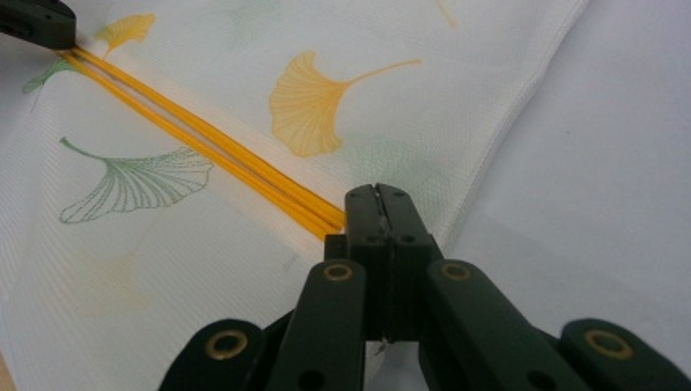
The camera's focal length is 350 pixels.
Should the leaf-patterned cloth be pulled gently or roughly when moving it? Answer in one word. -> Gently
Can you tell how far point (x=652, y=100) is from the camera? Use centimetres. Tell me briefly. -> Its depth is about 10.5 centimeters.
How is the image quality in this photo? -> The picture is a little soft and grainy, with fairly dull lighting.
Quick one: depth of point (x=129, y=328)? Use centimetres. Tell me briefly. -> Looks like 10.8 centimeters.
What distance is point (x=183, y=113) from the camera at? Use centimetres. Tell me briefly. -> The camera is 15.2 centimeters from point (x=183, y=113).
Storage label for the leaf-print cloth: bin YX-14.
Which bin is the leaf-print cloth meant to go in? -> The leaf-print cloth should go in bin YX-14.
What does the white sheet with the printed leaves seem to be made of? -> Thin woven fabric
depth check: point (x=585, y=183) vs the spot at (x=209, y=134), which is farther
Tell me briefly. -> The spot at (x=209, y=134) is deeper.
